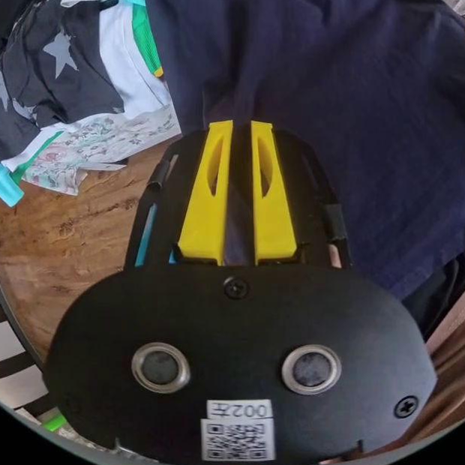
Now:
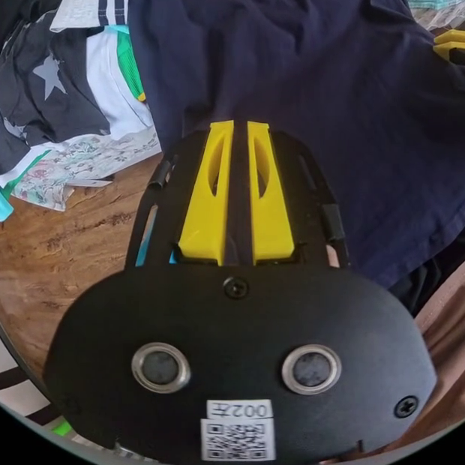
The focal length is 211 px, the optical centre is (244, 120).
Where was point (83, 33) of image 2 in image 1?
[96, 6]
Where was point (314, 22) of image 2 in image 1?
out of view
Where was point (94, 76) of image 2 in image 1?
[107, 51]
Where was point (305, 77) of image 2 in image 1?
[335, 52]
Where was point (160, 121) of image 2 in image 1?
[179, 98]
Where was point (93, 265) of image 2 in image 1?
[106, 249]
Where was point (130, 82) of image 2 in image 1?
[146, 57]
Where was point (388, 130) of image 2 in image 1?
[423, 111]
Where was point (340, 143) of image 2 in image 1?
[374, 123]
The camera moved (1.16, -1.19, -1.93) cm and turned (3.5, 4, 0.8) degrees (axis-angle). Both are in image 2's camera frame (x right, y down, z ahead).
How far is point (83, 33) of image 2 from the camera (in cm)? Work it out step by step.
Match in image 1: (96, 6)
Lens distortion: too large to triangulate
Estimated depth ≈ 22.7 cm
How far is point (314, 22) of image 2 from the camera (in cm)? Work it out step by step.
Match in image 1: out of view, so can't triangulate
Estimated depth ≈ 28.2 cm
